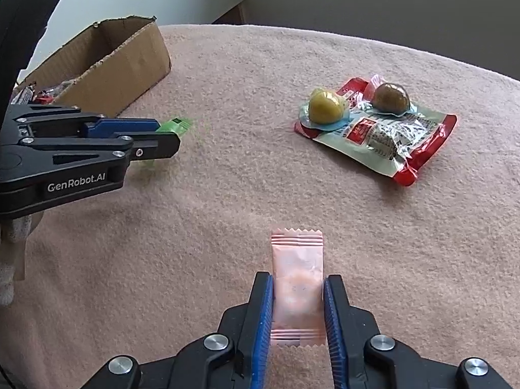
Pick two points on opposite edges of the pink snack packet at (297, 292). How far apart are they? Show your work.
True span ≈ 4.7 cm
Edge pixels: (297, 229), (298, 345)
Apparent span = √((298 - 297)² + (345 - 229)²) = 116 px
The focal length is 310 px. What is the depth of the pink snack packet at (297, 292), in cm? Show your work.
Depth = focal length × true span / apparent span = 310 × 4.7 / 116 = 12.6 cm
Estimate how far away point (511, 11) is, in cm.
46.0
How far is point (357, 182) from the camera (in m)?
0.196
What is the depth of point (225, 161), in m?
0.217
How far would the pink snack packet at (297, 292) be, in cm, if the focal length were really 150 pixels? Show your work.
Depth = focal length × true span / apparent span = 150 × 4.7 / 116 = 6.1 cm
